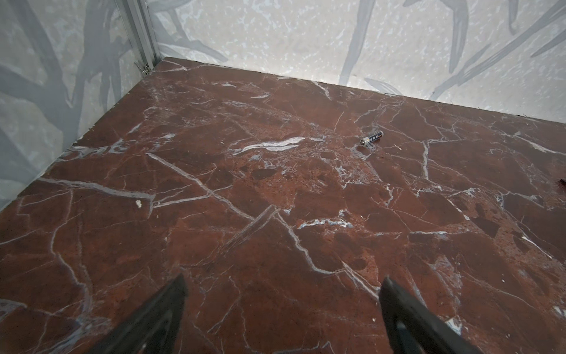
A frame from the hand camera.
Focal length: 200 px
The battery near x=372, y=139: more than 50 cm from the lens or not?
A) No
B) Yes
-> A
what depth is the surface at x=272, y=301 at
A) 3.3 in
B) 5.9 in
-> B
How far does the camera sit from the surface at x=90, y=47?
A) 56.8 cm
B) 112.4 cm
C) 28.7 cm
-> C
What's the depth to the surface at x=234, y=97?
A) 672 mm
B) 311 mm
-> B
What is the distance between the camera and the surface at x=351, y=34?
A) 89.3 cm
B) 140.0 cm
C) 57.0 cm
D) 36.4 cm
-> D
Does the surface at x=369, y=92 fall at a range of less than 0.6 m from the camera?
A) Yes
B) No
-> A
